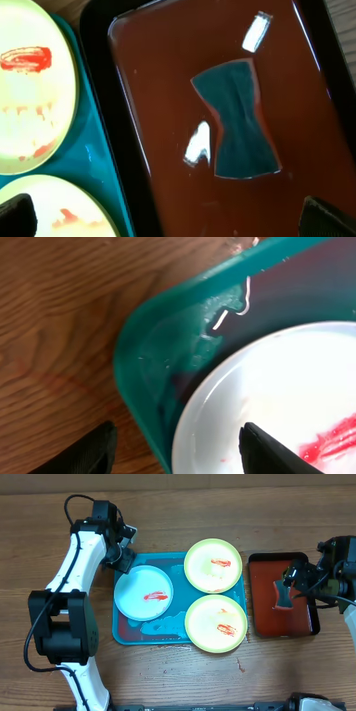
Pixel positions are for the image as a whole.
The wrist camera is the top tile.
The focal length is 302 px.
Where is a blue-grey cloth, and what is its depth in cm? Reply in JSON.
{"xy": [237, 121], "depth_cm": 23.3}
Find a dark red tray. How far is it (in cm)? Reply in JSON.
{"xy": [149, 57], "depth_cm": 28.0}
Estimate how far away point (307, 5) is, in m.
0.24
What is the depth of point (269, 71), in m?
0.25
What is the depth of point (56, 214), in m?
0.30
